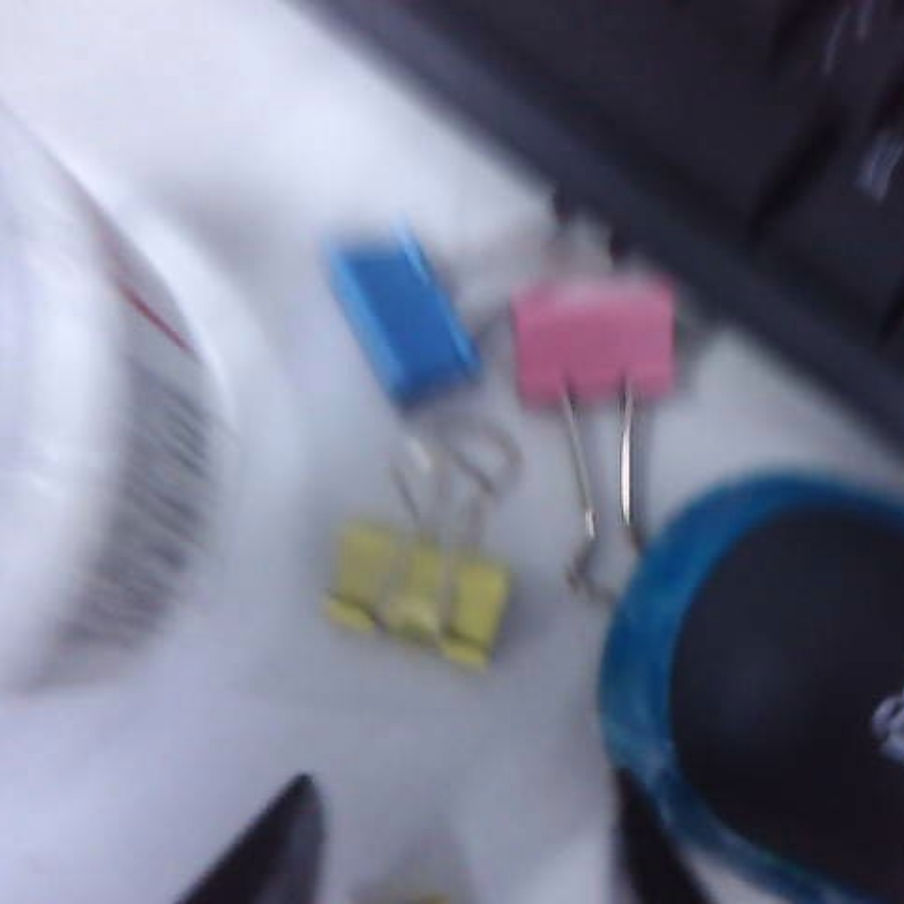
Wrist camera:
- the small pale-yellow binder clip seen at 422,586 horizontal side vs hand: left
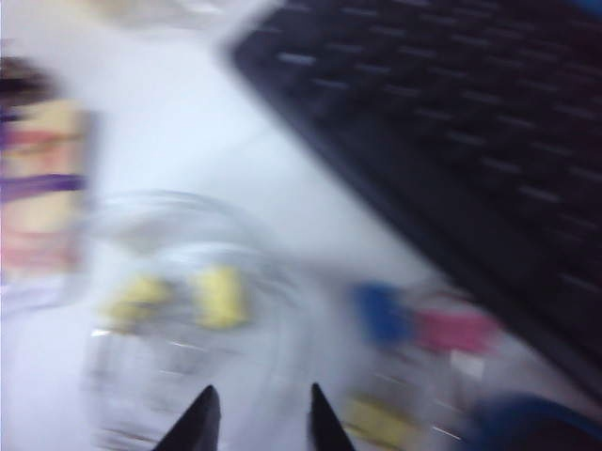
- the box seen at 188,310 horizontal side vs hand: left
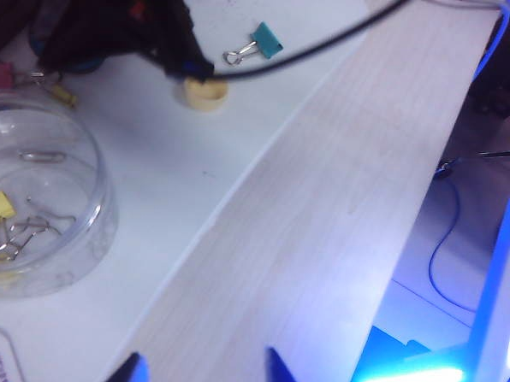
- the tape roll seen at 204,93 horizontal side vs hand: left
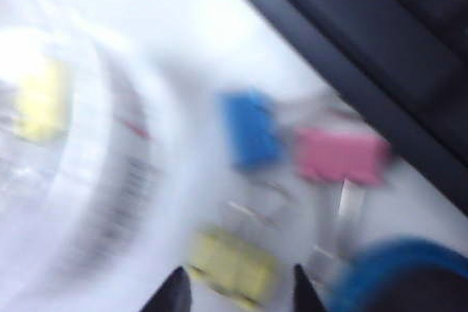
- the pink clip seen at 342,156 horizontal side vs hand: right
